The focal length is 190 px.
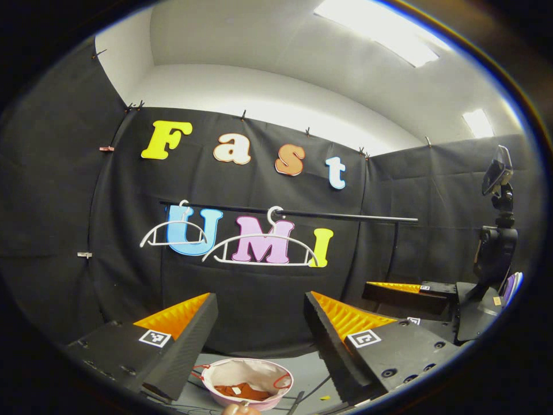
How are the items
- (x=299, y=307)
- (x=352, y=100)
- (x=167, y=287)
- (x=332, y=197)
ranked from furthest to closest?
(x=352, y=100), (x=332, y=197), (x=299, y=307), (x=167, y=287)

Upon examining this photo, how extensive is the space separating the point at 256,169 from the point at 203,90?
1.135 m

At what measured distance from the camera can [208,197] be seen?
1047 millimetres

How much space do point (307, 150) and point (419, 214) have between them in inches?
36.48

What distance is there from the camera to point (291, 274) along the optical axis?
1075 mm

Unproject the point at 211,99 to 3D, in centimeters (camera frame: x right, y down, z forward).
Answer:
(-56.8, -112.6, 133.1)

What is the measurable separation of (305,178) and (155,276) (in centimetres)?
121.1

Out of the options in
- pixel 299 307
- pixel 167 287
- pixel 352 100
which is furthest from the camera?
pixel 352 100

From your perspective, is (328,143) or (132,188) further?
(328,143)

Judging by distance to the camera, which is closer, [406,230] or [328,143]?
[406,230]

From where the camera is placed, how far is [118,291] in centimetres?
71.3

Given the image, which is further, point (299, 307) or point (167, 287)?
point (299, 307)

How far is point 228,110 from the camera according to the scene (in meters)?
1.238

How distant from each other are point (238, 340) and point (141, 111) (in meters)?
2.053

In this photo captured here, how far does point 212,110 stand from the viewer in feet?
3.925

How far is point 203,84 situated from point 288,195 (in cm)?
152.9

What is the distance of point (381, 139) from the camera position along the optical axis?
1.913m

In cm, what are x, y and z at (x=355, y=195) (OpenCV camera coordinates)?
(60.7, -10.4, 131.7)

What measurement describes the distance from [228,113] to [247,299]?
1.504 m

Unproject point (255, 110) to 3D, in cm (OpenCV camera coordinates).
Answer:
(-15.4, -90.0, 130.4)

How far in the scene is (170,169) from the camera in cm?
98.8

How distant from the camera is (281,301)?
1.034m

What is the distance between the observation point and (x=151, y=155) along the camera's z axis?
0.950 metres
